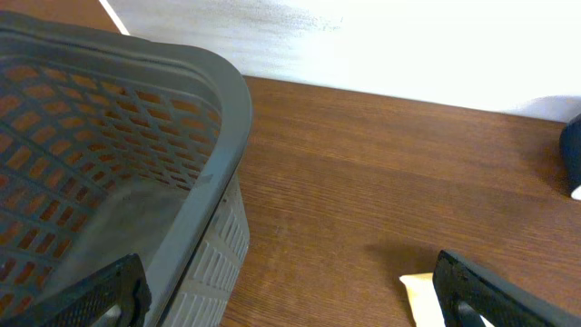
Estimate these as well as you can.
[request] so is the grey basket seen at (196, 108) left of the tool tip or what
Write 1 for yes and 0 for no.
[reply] 1
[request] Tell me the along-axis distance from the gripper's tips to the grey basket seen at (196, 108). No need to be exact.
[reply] Something like 17 centimetres.
